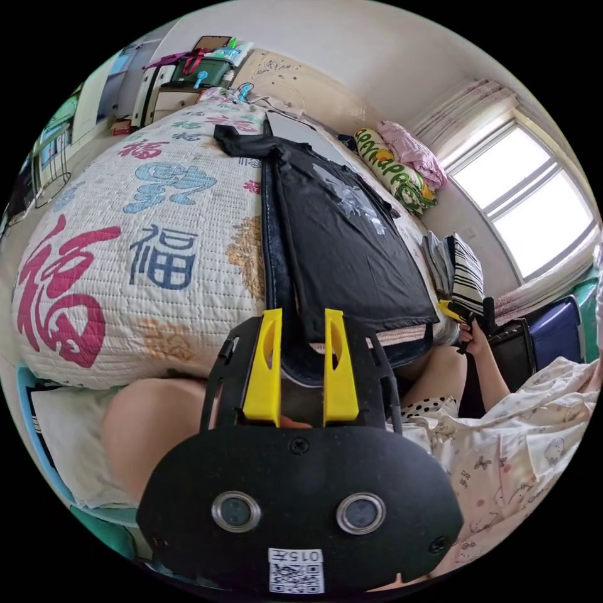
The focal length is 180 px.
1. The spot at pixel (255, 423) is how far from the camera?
The photo places the spot at pixel (255, 423) at a depth of 60 mm.
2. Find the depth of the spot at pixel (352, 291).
Measured from the camera, the spot at pixel (352, 291) is 331 mm away.
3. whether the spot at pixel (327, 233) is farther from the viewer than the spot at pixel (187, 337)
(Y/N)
Y.
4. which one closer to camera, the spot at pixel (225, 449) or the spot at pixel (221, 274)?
Between the spot at pixel (221, 274) and the spot at pixel (225, 449), the nearer to the camera turns out to be the spot at pixel (225, 449).
